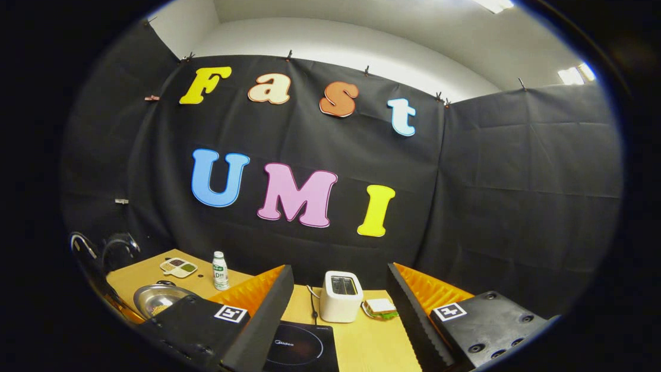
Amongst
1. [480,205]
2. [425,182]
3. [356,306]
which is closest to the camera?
[356,306]

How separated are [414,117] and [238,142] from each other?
106.5 cm

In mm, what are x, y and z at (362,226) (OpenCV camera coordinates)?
(169, 242, 985)

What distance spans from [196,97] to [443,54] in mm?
2696

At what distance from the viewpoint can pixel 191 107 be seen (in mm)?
830

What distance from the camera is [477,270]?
61.8 cm

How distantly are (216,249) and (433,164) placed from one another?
1.40 meters

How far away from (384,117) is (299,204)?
744 mm

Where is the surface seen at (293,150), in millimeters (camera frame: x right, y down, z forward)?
(-192, -210, 964)

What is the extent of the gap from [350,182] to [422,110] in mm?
765

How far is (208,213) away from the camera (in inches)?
34.25

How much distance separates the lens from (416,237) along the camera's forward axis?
1.02 metres

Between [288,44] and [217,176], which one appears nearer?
[217,176]

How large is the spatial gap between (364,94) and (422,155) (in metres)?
0.56

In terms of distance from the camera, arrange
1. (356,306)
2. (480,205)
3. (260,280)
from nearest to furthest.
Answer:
(260,280)
(356,306)
(480,205)

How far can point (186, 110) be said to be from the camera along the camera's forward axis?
32.40 inches

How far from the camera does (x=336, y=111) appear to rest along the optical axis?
39.81 inches

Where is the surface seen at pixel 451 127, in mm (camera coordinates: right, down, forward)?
(807, -442, 1035)

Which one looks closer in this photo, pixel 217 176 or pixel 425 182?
pixel 217 176

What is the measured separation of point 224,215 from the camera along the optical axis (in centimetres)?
89.5

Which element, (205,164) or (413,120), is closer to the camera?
(205,164)

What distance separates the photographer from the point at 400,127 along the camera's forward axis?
104.5cm

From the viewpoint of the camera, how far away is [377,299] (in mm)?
633
